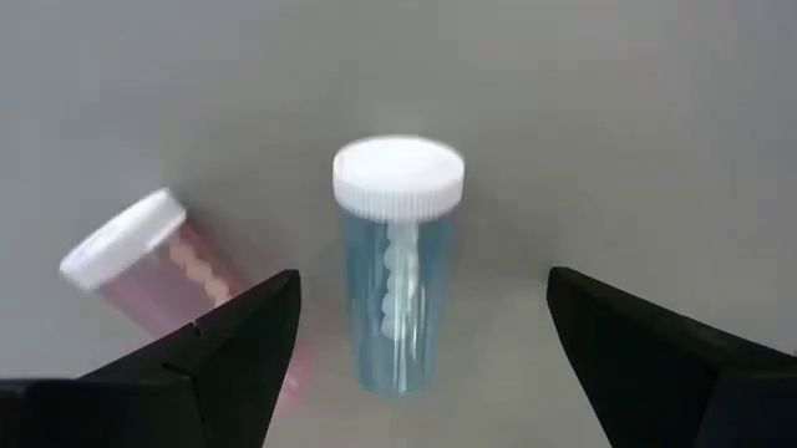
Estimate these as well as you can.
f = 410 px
> To slide the pink bottle at x=162, y=269 away from the blue bottle at x=396, y=264, which way should I push it, right or left, from the camera's view?
left
> Knock the blue bottle at x=396, y=264 into the pink bottle at x=162, y=269: which way does the pink bottle at x=162, y=269 go on camera, left or right?
left
